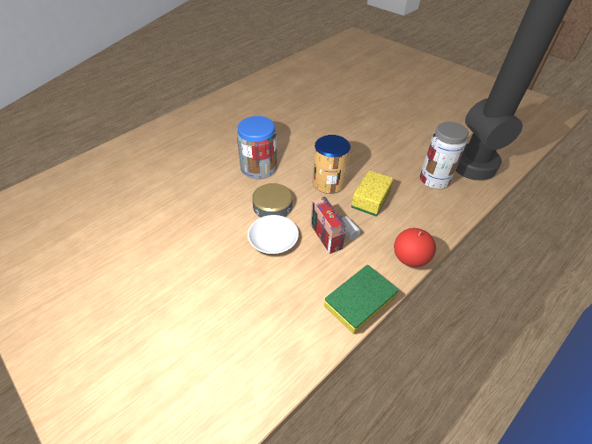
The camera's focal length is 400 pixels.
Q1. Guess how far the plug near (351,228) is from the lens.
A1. Around 30.9 inches

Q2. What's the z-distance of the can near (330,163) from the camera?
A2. Around 32.3 inches

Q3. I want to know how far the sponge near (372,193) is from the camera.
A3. Around 32.8 inches

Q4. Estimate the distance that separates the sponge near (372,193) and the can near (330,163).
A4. Around 4.2 inches

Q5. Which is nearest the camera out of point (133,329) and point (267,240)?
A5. Point (133,329)

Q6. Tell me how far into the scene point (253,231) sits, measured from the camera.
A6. Around 31.2 inches

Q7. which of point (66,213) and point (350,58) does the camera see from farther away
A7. Point (350,58)

